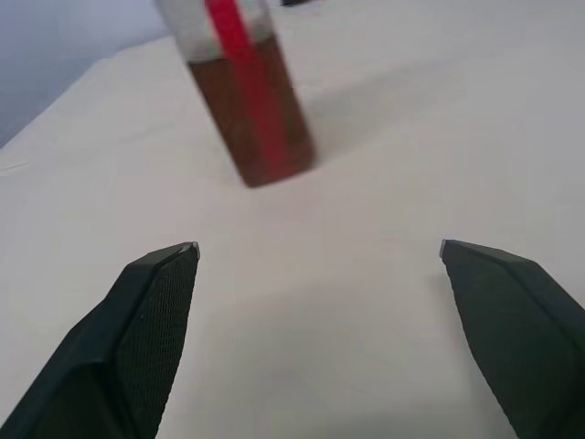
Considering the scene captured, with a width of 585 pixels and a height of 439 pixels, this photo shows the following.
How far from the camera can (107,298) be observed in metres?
0.067

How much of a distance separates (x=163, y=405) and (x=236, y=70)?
0.456 ft

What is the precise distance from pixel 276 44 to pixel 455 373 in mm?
148

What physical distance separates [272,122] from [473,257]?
0.121 meters

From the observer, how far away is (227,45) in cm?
15.6

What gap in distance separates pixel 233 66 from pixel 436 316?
132 mm

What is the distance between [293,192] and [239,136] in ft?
0.128

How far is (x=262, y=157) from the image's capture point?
0.188 m

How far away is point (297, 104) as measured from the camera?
7.13 inches

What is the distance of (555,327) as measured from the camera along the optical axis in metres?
0.060

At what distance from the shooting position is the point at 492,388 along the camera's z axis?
75 millimetres

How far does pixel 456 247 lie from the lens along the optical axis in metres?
0.095

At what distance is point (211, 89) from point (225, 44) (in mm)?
22

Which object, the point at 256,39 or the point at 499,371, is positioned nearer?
the point at 499,371

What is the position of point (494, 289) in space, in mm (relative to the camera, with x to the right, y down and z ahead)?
(43, 15, 77)

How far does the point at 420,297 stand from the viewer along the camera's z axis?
0.112 meters

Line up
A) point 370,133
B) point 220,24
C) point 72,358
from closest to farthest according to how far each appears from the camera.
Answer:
1. point 72,358
2. point 220,24
3. point 370,133

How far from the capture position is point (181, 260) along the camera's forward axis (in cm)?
8.7

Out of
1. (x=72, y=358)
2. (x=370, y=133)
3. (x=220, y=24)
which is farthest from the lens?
(x=370, y=133)

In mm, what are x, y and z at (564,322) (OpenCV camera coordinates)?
(45, 17, 60)

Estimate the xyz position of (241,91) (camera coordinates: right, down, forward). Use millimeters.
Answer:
(-24, -61, 168)

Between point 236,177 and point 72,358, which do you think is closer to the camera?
point 72,358

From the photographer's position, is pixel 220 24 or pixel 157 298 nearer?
pixel 157 298
